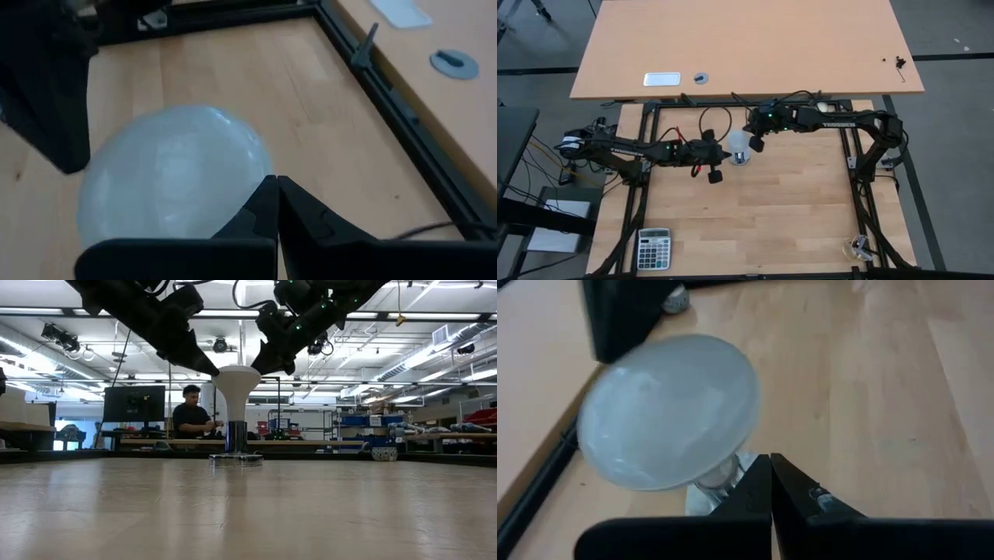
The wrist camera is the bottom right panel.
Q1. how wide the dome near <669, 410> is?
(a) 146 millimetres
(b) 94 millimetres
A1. (b) 94 millimetres

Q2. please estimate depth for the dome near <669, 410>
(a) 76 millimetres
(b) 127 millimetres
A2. (b) 127 millimetres

